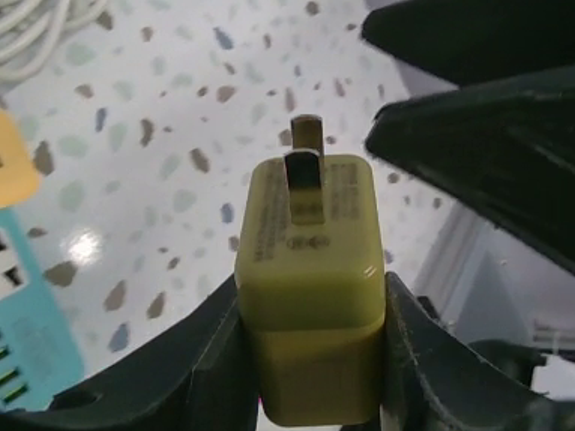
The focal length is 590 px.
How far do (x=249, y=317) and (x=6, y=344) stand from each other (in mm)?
249

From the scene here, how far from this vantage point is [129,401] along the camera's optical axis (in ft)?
0.239

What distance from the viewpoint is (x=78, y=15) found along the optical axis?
0.357 m

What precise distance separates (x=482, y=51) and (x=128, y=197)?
0.259 meters

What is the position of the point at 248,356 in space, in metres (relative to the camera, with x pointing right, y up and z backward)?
(-0.007, -0.026, -0.111)

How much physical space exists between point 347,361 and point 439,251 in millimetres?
593

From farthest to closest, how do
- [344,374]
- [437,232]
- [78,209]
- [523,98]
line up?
[437,232], [78,209], [523,98], [344,374]

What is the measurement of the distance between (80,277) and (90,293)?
0.012 metres

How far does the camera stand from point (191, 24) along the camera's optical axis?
447mm

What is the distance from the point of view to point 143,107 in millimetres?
412

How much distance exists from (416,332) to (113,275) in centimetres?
32.1

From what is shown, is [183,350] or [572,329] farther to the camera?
[572,329]

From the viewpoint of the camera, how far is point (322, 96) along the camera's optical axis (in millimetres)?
552

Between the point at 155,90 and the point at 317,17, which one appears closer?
the point at 155,90

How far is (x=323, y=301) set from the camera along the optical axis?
0.342ft

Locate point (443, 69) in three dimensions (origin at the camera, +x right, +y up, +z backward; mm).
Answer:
(64, 59, -231)

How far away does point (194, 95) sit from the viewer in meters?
0.444

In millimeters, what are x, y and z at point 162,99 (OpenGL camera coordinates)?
(-88, 83, -424)

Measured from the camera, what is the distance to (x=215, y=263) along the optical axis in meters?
0.448

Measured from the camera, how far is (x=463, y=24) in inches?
8.64

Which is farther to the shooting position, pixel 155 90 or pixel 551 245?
pixel 155 90

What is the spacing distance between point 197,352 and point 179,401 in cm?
1.8

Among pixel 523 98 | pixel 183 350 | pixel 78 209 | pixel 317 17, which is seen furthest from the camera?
pixel 317 17
